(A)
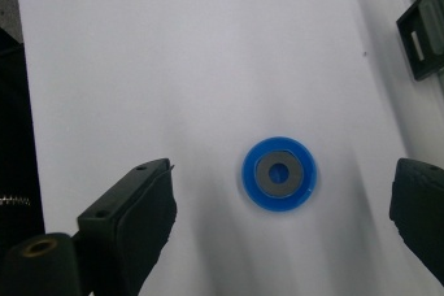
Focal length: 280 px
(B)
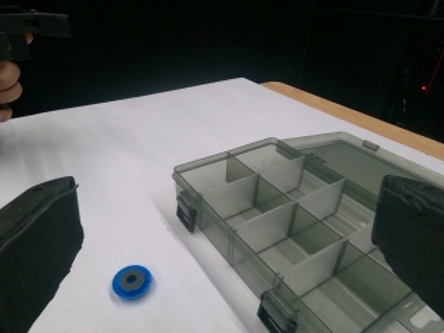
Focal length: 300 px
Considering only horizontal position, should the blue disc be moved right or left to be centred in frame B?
right

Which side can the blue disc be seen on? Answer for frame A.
right

